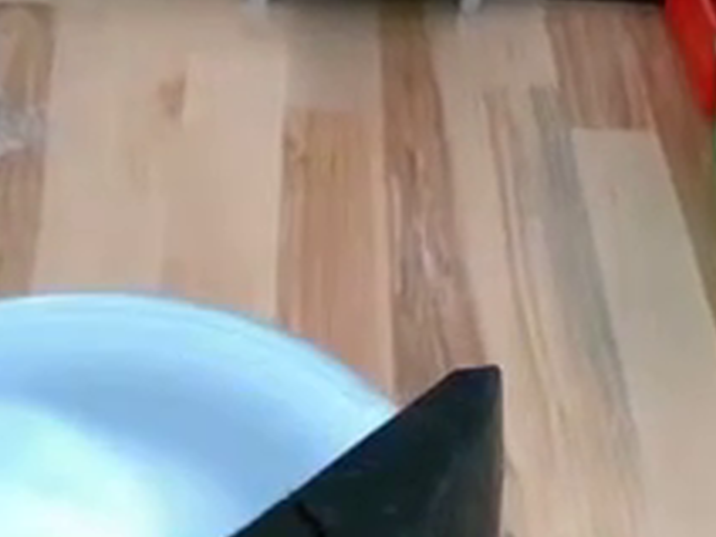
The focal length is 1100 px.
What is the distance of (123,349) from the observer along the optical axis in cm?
15.6

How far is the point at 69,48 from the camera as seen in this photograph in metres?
0.526

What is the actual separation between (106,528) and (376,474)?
2.65 inches

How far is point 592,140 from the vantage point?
1.667ft

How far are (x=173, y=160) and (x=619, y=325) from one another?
0.200 metres

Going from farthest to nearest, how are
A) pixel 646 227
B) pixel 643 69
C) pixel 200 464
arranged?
pixel 643 69 > pixel 646 227 > pixel 200 464

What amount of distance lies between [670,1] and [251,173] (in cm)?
24.5

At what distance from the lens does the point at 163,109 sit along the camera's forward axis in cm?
50.3

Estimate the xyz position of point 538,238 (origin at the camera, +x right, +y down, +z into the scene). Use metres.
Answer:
(0.078, -0.013, 0.463)

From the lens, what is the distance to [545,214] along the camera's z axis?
0.474 metres

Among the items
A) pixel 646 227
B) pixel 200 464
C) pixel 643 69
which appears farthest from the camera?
pixel 643 69

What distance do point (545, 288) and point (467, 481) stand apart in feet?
1.206

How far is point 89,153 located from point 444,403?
40.8cm

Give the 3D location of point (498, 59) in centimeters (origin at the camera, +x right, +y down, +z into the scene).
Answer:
(7.1, -10.5, 54.2)

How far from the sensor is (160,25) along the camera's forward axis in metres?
0.542

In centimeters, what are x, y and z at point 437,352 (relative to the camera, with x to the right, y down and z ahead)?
(3.2, 3.2, 42.2)

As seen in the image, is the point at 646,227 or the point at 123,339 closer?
the point at 123,339

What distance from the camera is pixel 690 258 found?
0.460 m

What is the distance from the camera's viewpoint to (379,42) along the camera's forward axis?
0.545 meters

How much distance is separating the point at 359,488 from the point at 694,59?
1.605ft

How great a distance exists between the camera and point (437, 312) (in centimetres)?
43.5

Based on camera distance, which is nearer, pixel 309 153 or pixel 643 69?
pixel 309 153
